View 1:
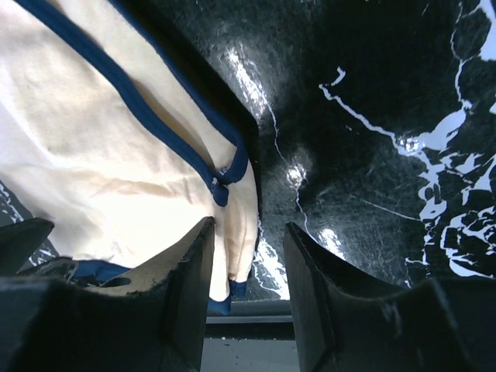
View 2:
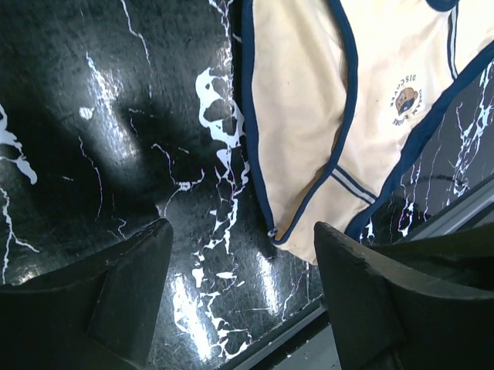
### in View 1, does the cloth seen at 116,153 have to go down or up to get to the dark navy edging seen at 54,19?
up

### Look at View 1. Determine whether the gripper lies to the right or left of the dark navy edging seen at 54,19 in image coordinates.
right

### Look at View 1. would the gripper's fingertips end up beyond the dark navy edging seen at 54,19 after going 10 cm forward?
Yes.

